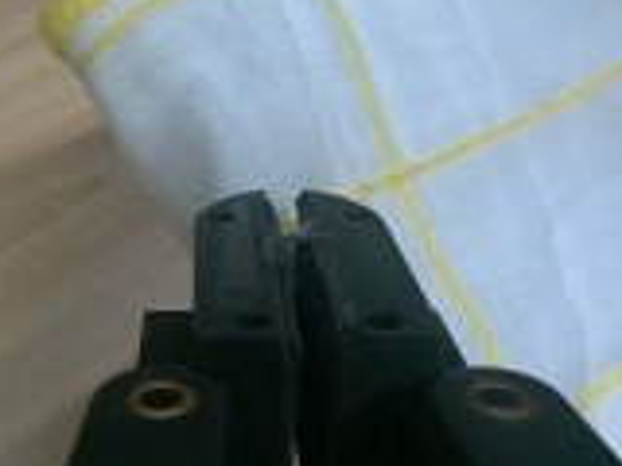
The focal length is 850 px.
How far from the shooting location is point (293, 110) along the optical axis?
0.381ft

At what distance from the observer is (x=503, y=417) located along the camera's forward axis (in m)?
0.072

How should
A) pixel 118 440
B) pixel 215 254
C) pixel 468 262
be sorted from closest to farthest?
1. pixel 118 440
2. pixel 215 254
3. pixel 468 262

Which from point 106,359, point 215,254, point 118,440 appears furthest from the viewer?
point 106,359

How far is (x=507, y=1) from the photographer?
0.466 ft

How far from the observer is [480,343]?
13.0cm

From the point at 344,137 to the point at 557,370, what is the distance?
5.3 centimetres

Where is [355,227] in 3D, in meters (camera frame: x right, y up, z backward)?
(0.005, 0.001, -0.099)

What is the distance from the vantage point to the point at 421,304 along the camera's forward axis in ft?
0.275

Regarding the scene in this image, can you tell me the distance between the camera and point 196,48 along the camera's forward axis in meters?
0.108

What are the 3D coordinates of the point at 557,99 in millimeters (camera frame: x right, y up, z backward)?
(40, 22, -144)

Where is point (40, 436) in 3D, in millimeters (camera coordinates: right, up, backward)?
(-54, -41, -164)

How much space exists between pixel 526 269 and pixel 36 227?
111mm

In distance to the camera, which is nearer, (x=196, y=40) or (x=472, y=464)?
(x=472, y=464)

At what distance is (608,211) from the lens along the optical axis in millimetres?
149

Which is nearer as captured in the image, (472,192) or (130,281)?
(472,192)

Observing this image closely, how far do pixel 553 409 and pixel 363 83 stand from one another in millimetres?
65

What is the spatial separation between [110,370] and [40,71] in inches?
3.51

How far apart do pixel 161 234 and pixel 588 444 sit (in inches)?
5.58

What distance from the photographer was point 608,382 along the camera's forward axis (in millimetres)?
149

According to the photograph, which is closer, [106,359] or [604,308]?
[604,308]

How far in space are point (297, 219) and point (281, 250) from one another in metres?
0.012

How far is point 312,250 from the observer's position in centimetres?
9.3
